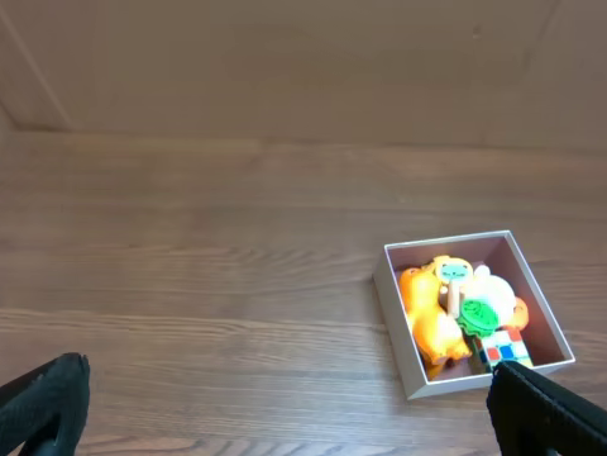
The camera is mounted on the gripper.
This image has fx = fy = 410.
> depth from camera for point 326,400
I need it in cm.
I'd estimate 55.2 centimetres.
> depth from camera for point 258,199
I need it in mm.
Approximately 730 millimetres.
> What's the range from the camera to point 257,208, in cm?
Maybe 71.9 centimetres.
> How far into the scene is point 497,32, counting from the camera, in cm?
Looks like 62.4 centimetres.
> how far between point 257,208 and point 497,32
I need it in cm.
That's roughly 46.6 centimetres.
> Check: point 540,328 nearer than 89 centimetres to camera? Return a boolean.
True
